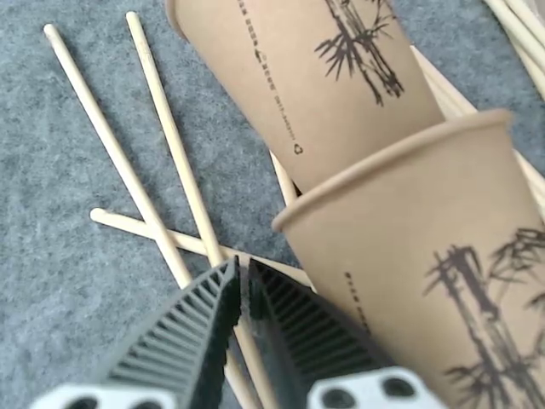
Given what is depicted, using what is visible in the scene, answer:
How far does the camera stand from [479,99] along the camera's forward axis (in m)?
0.17

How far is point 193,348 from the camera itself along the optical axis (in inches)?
3.37

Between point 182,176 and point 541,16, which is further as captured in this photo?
point 541,16

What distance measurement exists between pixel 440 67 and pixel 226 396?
0.536 feet

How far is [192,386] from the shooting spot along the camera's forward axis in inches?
2.93

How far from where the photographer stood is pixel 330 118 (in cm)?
11.0

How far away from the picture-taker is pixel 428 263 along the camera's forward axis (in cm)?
8.4

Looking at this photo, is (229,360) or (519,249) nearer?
(519,249)

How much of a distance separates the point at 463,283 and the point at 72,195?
5.66 inches

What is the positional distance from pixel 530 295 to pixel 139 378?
83 millimetres

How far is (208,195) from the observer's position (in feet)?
0.52

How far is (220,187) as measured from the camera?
15.8cm

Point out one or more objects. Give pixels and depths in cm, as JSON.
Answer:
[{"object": "single chopstick", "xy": [171, 145], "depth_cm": 15.6}]

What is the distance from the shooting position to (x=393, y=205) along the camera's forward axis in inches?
3.36

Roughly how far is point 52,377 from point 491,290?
0.14 m

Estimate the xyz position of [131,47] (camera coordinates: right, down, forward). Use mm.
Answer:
(-63, -71, 175)

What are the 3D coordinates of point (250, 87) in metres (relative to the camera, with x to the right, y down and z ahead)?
(-0.007, -0.037, 0.123)

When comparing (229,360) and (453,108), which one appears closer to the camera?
(229,360)
